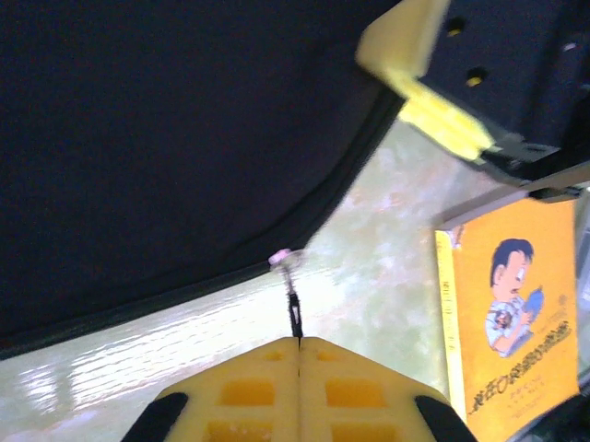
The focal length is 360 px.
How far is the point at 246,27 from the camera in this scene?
0.167 metres

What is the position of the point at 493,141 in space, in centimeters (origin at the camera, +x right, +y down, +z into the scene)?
(6.5, -2.6, 11.8)

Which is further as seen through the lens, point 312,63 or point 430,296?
point 430,296

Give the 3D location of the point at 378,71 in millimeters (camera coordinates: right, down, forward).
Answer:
(31, -56, 136)

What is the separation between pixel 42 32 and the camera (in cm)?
13.7

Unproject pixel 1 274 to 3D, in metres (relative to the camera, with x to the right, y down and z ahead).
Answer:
(-0.117, 0.022, 0.143)

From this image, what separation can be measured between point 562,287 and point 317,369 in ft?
1.076

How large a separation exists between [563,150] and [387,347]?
175 millimetres

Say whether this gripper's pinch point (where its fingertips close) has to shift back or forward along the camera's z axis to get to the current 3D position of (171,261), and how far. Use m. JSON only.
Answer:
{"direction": "forward", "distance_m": 0.076}

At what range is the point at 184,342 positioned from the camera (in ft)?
0.598

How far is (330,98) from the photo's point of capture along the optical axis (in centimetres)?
18.4

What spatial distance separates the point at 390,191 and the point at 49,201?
0.589ft

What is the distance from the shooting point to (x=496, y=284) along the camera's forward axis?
0.885ft

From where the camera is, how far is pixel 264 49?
0.171 metres

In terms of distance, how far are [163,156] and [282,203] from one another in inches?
2.40

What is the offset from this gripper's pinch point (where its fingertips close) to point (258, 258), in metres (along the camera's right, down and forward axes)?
(-0.020, -0.010, 0.093)

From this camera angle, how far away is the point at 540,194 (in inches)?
6.36

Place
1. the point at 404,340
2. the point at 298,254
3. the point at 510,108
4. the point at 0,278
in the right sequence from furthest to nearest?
1. the point at 404,340
2. the point at 298,254
3. the point at 0,278
4. the point at 510,108

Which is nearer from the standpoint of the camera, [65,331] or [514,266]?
[65,331]

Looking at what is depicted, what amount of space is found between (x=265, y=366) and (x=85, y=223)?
0.391 feet

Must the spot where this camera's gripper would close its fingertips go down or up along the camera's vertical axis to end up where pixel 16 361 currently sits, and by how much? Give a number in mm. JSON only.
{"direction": "down", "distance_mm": 29}

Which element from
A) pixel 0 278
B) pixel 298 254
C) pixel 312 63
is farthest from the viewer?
pixel 298 254

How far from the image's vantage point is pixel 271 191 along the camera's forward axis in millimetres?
181

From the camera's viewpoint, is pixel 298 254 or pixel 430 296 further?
pixel 430 296

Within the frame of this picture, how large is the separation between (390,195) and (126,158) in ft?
0.496

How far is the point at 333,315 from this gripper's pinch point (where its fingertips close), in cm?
13.2

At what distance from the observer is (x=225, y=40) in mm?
164
